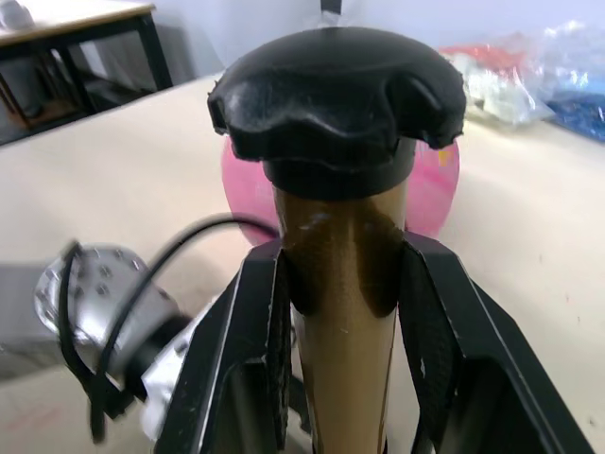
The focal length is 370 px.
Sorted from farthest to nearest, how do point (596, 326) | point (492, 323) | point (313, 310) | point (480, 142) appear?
point (480, 142)
point (596, 326)
point (313, 310)
point (492, 323)

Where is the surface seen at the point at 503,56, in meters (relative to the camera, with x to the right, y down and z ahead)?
(0.277, -0.231, 0.497)

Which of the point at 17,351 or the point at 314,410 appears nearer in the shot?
the point at 314,410

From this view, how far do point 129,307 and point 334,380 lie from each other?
111mm

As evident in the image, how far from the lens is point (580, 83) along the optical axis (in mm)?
437

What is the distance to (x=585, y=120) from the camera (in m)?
0.448

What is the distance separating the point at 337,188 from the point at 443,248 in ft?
0.093

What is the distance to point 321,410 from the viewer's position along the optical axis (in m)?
0.110

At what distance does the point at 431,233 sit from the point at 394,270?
0.578 ft

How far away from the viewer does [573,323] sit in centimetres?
24.5

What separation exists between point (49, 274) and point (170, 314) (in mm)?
69

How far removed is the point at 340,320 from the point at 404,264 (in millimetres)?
20

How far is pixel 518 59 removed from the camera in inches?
19.10

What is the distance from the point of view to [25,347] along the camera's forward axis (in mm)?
180

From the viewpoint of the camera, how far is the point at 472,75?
48.4 cm

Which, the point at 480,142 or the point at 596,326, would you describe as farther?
the point at 480,142

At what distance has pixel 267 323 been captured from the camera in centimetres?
6.2

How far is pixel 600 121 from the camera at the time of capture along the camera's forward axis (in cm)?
43.7

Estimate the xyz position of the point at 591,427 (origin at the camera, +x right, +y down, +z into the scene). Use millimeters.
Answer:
(157, 109, 196)

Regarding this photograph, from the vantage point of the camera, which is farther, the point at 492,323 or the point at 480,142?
the point at 480,142

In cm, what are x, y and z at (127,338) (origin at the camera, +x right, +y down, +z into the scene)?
(-8.4, 5.5, 17.6)

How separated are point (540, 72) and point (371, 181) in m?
0.512

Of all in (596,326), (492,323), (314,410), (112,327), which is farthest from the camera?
(596,326)
